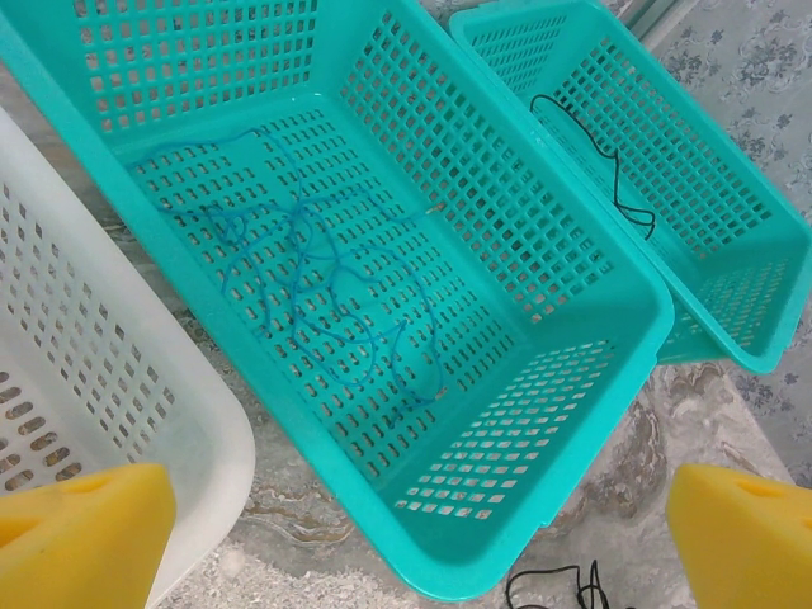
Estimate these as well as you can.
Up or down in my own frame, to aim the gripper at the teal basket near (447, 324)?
Down.

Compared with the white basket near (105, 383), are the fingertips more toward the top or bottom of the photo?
Bottom.

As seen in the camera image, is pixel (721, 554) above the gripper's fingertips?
No.

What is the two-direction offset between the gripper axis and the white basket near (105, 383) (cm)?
13.6 cm left, then 5.1 cm down.

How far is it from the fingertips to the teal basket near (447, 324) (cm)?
27.9 cm.

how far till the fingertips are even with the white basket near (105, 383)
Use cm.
10.8 cm.

